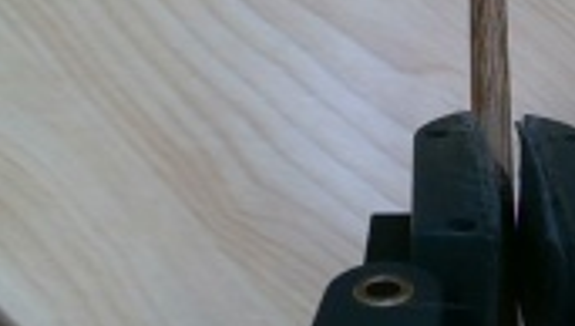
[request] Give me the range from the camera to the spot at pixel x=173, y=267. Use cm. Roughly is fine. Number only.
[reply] 19
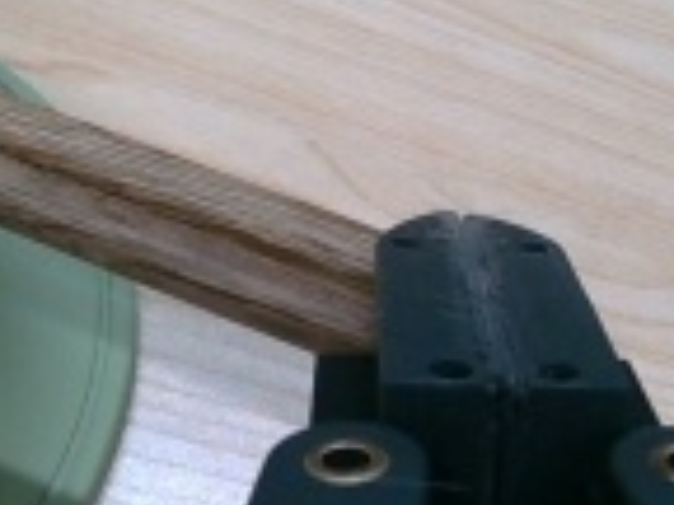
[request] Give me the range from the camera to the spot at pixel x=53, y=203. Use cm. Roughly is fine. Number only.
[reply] 10
